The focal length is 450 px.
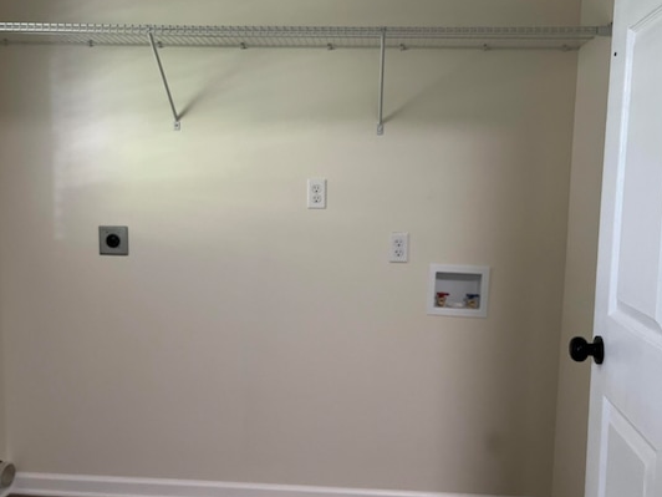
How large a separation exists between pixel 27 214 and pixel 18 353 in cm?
59

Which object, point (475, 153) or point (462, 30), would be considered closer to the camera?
point (462, 30)

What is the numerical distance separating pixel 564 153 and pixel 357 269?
91cm

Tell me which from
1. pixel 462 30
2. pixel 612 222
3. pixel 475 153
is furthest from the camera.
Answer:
pixel 475 153

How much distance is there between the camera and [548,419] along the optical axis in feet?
6.01

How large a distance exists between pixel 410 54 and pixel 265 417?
5.17ft

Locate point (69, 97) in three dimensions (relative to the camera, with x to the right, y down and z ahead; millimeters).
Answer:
(-1046, -602, 1811)

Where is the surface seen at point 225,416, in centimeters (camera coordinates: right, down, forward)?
(-44, 71, 192)

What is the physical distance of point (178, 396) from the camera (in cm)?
192

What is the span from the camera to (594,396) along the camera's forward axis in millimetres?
1073

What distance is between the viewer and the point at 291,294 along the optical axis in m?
1.85

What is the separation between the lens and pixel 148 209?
1.84 meters

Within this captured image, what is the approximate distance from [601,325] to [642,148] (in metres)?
0.41

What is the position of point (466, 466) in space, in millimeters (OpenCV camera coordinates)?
(557, 896, 1868)

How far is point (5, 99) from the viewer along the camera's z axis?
1.83 m

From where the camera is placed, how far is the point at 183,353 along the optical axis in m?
1.91

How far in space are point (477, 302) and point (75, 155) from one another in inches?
67.9

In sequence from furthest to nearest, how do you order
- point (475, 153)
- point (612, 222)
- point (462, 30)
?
point (475, 153) > point (462, 30) > point (612, 222)

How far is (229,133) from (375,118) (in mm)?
578

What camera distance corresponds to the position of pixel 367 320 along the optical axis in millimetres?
1839

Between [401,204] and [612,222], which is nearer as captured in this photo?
[612,222]

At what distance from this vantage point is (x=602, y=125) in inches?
58.2
